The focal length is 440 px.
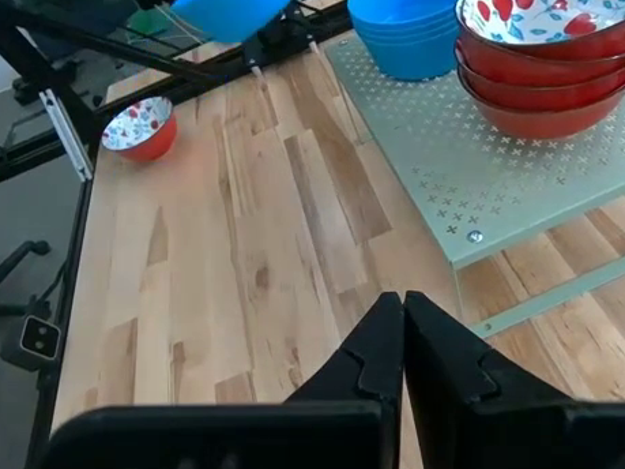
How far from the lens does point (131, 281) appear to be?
0.579 meters

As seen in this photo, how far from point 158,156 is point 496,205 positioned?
0.572 m

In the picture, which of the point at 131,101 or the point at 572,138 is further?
the point at 131,101

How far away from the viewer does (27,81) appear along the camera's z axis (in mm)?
742

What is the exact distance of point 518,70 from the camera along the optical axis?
0.238 meters

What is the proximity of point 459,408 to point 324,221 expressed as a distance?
0.465 metres

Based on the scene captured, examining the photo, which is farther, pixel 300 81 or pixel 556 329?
pixel 300 81

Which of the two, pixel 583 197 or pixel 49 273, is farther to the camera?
pixel 49 273

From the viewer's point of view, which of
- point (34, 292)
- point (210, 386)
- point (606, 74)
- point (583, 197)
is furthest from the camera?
point (34, 292)

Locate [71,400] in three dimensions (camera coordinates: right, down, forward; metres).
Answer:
(-0.252, 0.175, 0.499)

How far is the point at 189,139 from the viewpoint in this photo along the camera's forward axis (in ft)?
2.400

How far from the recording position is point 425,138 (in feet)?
1.150

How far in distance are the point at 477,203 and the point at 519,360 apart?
0.151m

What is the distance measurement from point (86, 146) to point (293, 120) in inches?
15.28

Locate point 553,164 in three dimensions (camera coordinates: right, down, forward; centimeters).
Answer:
(16.7, -4.9, 29.0)

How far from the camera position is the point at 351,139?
0.594 metres

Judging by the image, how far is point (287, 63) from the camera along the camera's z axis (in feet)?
2.552

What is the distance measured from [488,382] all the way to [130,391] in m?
0.487

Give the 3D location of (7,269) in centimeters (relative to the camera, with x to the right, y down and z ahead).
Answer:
(-137.2, 15.7, 217.6)

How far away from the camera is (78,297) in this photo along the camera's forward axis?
1.955 ft

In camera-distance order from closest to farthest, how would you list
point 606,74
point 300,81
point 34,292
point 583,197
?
point 606,74 < point 583,197 < point 300,81 < point 34,292

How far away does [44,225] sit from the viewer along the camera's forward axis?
94.88 inches

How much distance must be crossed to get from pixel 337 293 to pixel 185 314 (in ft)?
0.582
